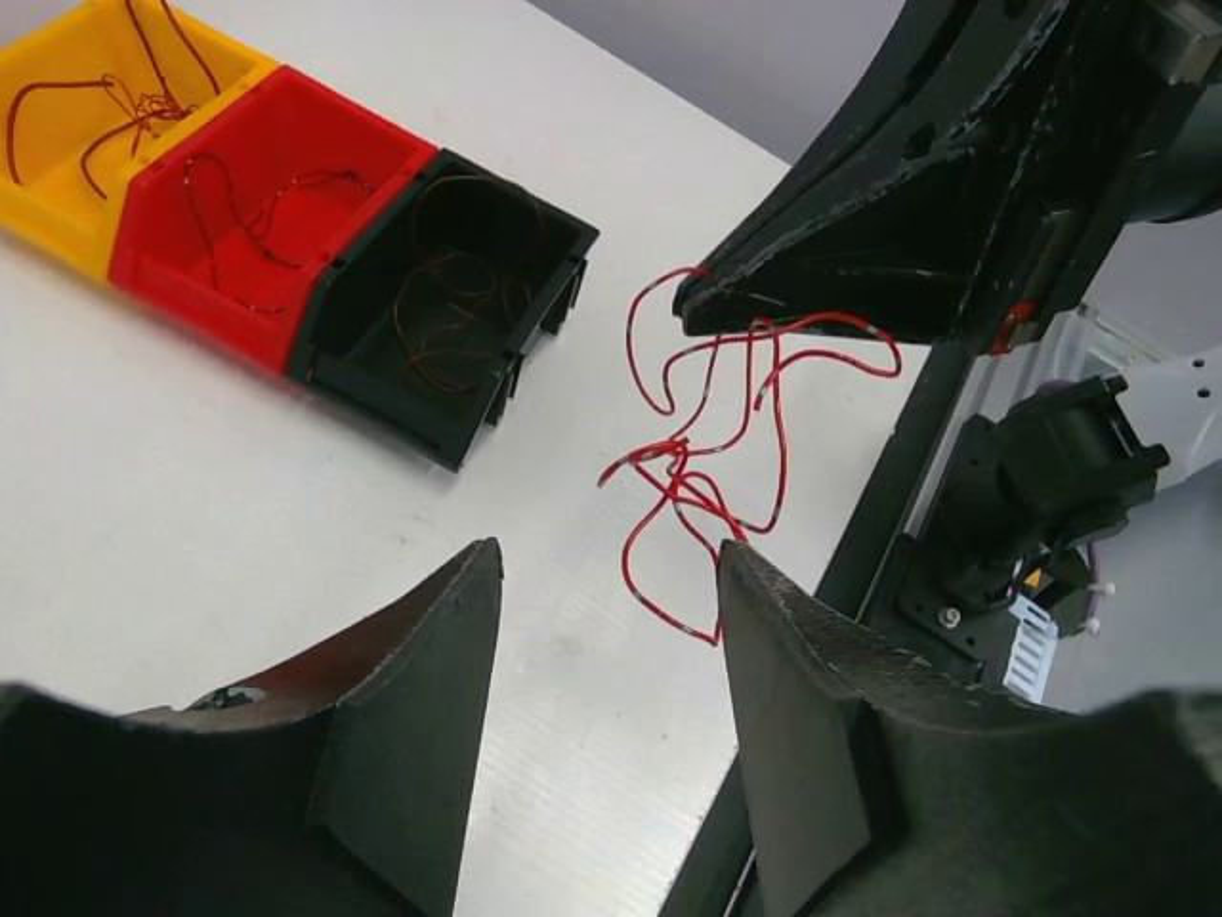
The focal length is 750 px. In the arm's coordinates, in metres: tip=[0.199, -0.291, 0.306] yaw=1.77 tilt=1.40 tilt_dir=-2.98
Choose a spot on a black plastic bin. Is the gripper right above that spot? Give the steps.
Black plastic bin: at (422, 323)
Spot straight below the gripper: (483, 765)
Gap right in the image: about -0.067 m
Gap up in the image: about 0.280 m
Image right, in the arm's axes = (cos(yaw), sin(yaw)) = (cos(1.77), sin(1.77)) = (-0.198, 0.980)
Image up, in the arm's axes = (-sin(yaw), cos(yaw)) = (-0.980, -0.198)
Move = gap right * image right + gap up * image up = -0.067 * (-0.198, 0.980) + 0.280 * (-0.980, -0.198) = (-0.261, -0.121) m
Target = tip + move = (0.199, -0.291) + (-0.261, -0.121) = (-0.062, -0.412) m
Distance to move = sqrt((-0.261)^2 + (-0.121)^2) = 0.288 m
Lined up (within 0.02 m)? 0.288 >= 0.02, so no
